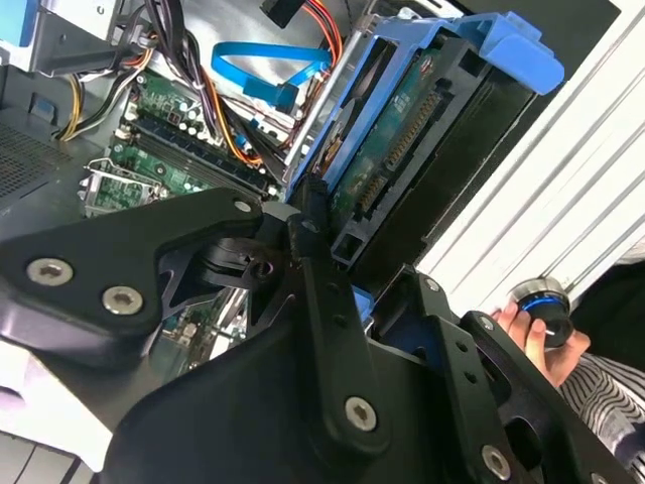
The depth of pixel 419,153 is 11.3 cm.
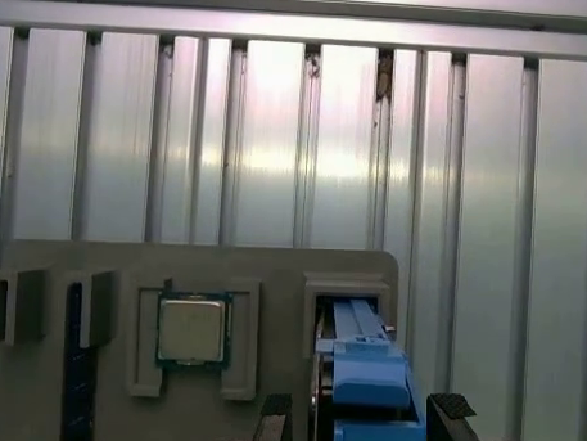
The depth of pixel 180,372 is 26.7 cm.
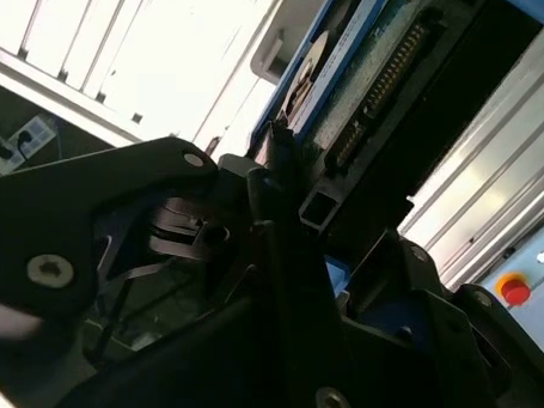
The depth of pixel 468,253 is 56.9 cm.
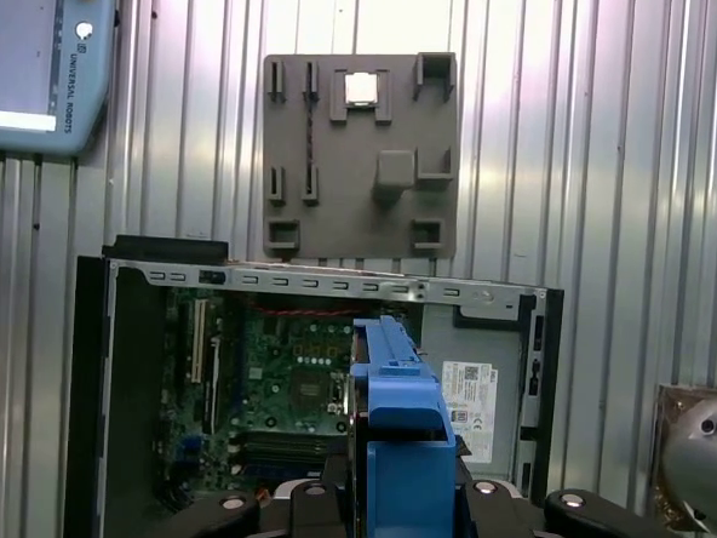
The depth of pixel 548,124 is 52.6 cm.
